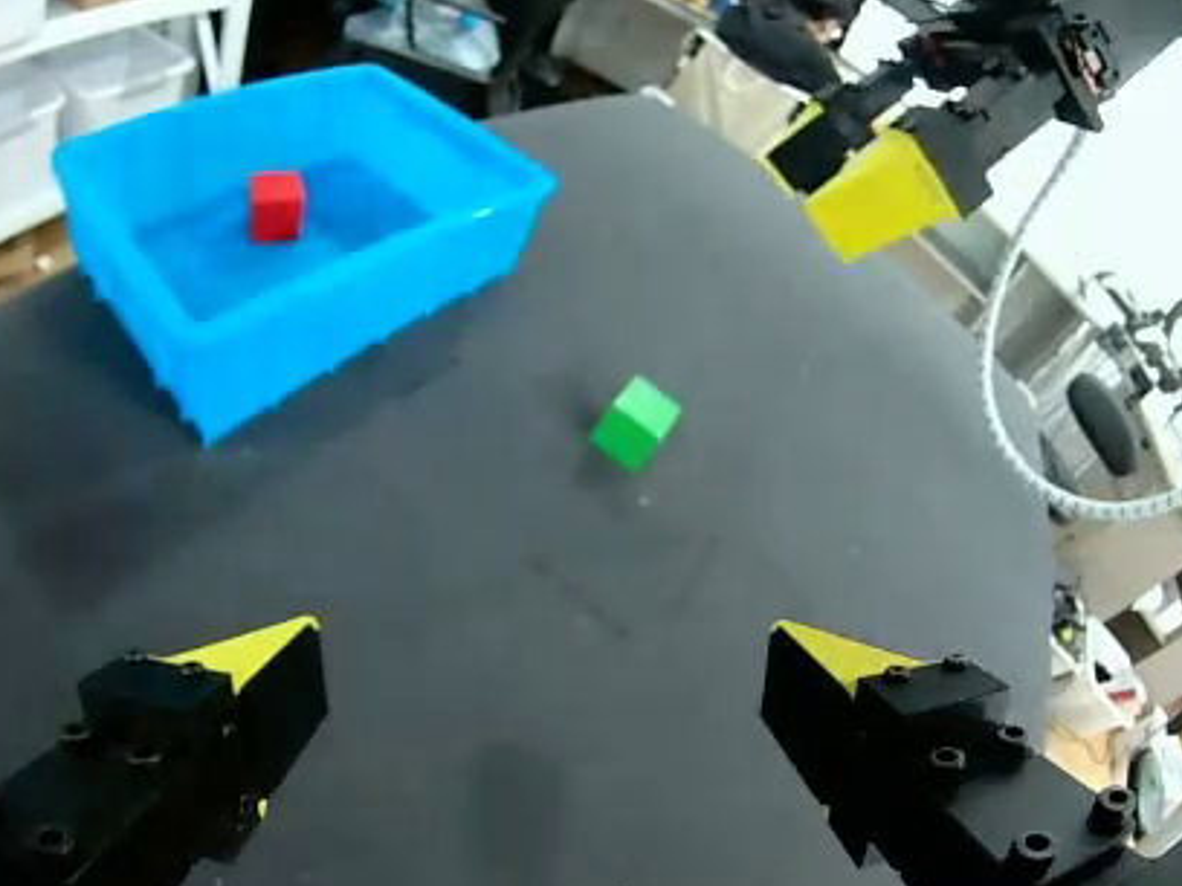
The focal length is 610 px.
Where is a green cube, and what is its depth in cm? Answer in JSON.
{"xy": [630, 432], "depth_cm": 29.9}
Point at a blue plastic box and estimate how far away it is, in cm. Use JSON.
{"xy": [424, 204], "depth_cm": 38.1}
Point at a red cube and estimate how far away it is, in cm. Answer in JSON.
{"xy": [276, 195], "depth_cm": 29.8}
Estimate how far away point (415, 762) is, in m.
0.184
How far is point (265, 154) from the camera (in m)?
0.332
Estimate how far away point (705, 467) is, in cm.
33.4
